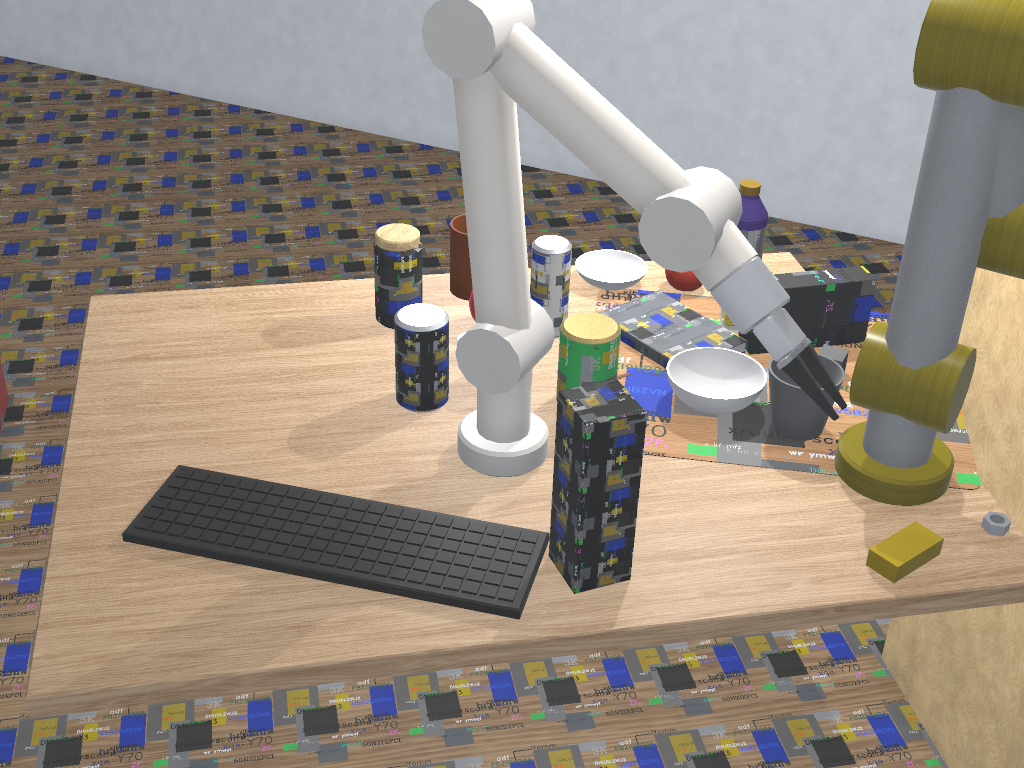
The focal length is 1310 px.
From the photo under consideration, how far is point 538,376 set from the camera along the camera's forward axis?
5.569 feet

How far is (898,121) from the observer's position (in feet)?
13.168

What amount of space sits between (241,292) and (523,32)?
2.427ft

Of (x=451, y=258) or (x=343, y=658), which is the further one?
(x=451, y=258)

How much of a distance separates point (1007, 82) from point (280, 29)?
3971 mm

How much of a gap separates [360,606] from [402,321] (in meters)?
0.388

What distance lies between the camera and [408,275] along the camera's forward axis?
1.744 m

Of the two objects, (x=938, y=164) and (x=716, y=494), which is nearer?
(x=938, y=164)

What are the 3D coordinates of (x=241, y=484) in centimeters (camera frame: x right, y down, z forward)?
(-30.0, 11.2, 145.3)

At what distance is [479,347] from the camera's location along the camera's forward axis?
4.702ft

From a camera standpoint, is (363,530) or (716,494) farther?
(716,494)

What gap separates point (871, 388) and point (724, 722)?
116.9 cm

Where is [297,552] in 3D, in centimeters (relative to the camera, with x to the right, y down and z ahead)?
(-22.2, 17.5, 135.7)

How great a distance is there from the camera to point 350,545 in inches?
53.90

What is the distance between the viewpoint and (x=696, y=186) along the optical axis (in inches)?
51.56

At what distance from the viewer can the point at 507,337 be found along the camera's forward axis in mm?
1415

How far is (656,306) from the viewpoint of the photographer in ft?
5.999
